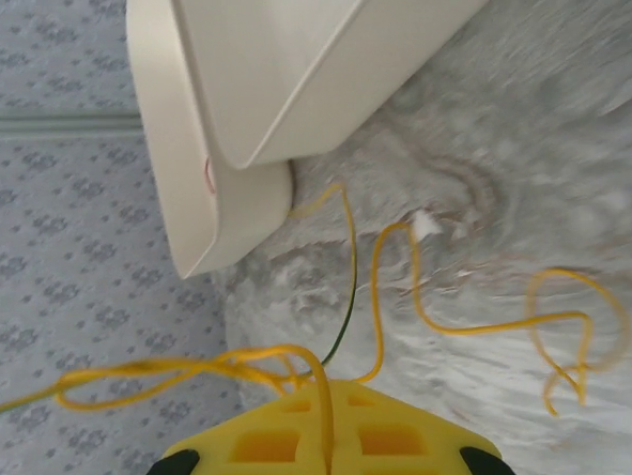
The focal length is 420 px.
The camera sees pixel (364, 383) at a depth of thirty-three centimetres.
The camera sees pixel (436, 64) at a depth of twenty-two centimetres.
The camera sees pixel (17, 140) at a depth of seventy-one centimetres.
